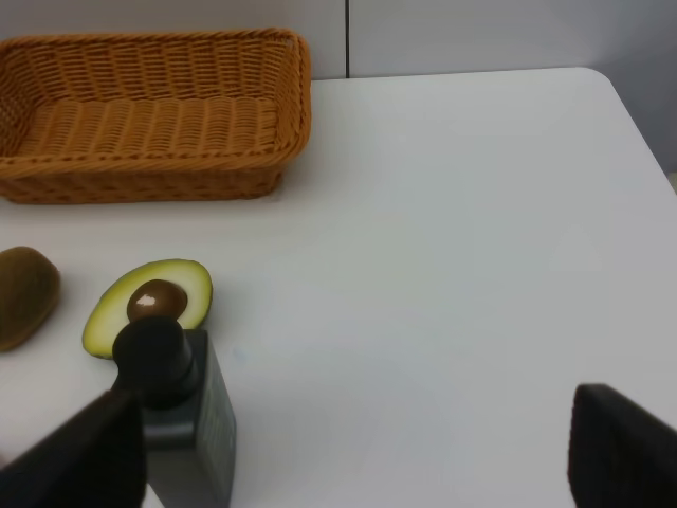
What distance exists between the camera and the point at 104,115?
63.2 centimetres

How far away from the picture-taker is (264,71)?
0.631m

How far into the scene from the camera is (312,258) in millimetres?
505

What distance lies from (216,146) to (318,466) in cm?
32.6

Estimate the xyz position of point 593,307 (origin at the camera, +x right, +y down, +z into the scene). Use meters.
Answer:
(0.187, 0.035, 0.467)

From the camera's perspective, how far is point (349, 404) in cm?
41.7

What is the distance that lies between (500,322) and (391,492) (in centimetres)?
15.0

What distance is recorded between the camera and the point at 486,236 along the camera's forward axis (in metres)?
0.518

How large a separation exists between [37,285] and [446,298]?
29.7 cm

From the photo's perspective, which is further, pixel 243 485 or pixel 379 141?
pixel 379 141

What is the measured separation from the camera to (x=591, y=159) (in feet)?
1.909

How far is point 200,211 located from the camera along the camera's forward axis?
21.45 inches

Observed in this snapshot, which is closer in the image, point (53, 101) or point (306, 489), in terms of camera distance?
point (306, 489)

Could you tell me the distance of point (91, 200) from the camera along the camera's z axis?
1.780ft

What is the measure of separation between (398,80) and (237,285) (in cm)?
31.4

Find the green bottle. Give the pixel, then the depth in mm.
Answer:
[186, 414], 304 mm

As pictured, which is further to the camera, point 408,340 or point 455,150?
point 455,150

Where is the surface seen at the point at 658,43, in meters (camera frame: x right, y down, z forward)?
(0.334, -0.224, 0.669)
